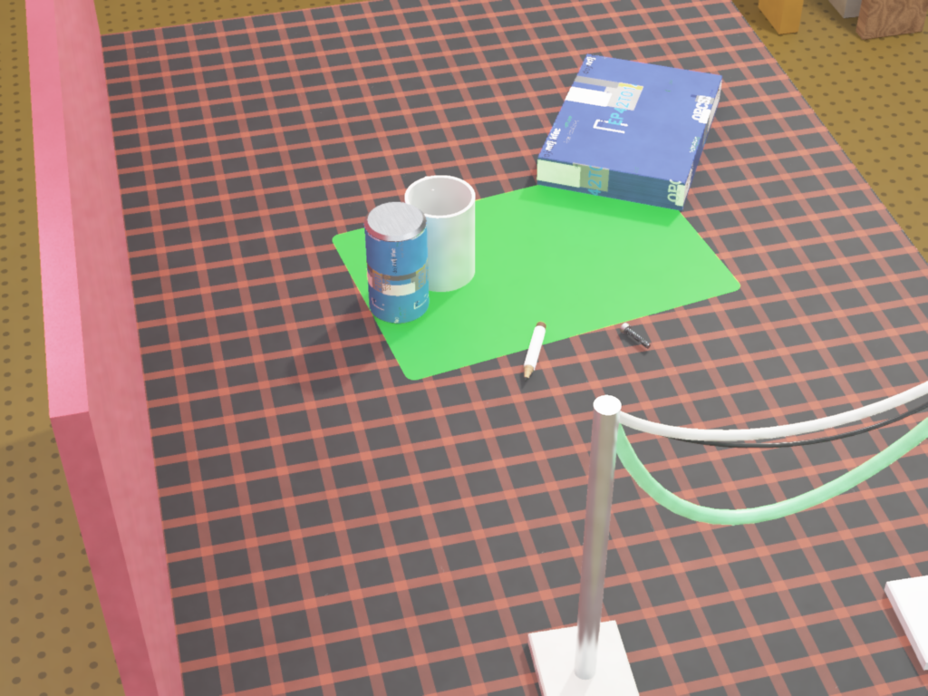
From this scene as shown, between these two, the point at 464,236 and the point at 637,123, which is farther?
the point at 637,123

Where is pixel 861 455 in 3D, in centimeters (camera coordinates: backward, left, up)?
(-148.4, -39.4, -10.7)

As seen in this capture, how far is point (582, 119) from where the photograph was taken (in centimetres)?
184.7

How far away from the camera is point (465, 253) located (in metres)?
1.65

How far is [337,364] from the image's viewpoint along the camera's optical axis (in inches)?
62.38

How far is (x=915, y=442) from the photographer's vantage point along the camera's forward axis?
1.15 m

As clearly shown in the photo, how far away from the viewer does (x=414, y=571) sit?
1.38 meters

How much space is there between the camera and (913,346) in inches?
63.04

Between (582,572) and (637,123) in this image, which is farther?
(637,123)

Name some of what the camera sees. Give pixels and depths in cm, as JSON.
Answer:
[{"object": "mug", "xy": [447, 230], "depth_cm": 161.4}, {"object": "marker", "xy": [534, 348], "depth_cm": 158.4}]

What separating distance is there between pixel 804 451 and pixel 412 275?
443 mm

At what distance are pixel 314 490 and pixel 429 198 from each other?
1.280ft

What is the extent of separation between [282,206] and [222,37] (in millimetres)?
403

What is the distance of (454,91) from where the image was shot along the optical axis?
1972 millimetres

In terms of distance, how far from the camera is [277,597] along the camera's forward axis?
135.7cm

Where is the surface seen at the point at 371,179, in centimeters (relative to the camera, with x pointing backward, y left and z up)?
(-182.7, 11.3, 20.5)

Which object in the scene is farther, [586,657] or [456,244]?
[456,244]

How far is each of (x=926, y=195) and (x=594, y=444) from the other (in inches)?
82.01
